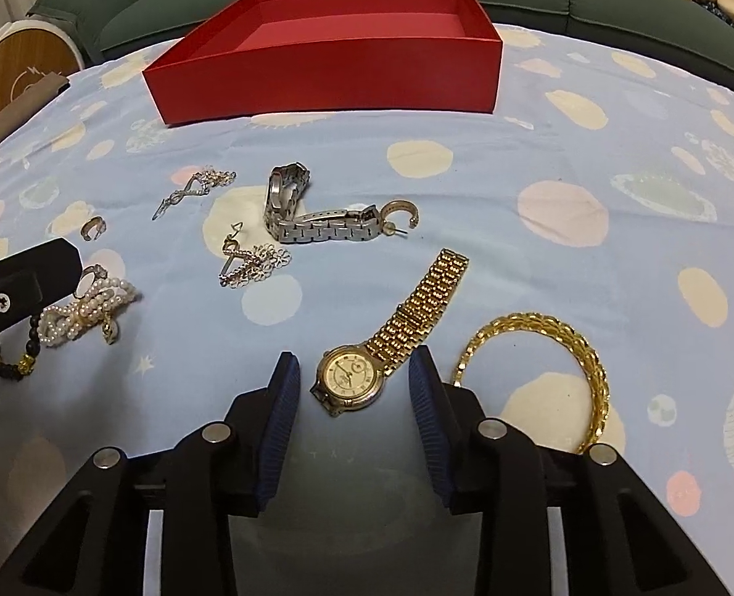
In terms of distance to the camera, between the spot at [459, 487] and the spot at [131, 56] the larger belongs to the spot at [131, 56].
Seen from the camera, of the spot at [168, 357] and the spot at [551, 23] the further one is the spot at [551, 23].
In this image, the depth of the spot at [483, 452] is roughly 2.9 inches.
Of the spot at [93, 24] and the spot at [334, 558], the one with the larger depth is the spot at [93, 24].
